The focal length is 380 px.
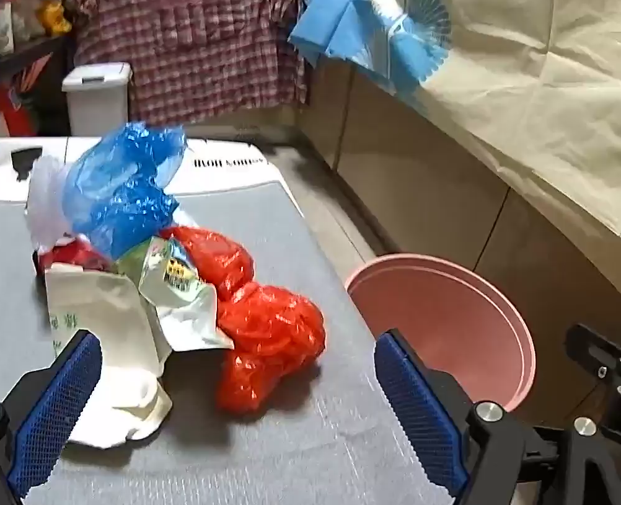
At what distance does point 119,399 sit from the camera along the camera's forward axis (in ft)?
0.698

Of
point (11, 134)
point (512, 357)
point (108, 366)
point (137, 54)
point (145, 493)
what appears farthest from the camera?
point (137, 54)

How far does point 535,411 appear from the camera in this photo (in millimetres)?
472

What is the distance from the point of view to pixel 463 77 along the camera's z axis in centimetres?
51.2

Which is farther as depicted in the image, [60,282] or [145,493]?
[60,282]

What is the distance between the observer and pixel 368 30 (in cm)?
73.9

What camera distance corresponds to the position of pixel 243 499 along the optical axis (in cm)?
19.5

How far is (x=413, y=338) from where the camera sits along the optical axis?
553mm

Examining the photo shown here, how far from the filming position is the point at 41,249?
23.5 centimetres

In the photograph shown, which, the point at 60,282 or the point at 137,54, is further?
the point at 137,54

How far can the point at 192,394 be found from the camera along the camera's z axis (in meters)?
0.248

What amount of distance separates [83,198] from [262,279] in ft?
0.580

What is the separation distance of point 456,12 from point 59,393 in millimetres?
655

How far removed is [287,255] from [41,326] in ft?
0.801

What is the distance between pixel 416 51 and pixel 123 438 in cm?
68.6

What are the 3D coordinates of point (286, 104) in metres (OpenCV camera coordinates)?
(-0.075, -0.539, 1.325)

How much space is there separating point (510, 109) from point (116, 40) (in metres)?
1.135

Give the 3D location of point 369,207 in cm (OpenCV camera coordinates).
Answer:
(15.1, -11.2, 96.3)

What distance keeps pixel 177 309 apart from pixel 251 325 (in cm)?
6.3

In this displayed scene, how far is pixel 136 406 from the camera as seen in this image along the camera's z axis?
0.702ft

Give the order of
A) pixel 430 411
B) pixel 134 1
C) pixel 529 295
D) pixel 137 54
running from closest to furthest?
pixel 430 411, pixel 529 295, pixel 134 1, pixel 137 54

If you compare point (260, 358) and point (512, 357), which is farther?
point (512, 357)

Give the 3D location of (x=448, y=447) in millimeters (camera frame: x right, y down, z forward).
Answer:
(31, 41, 70)
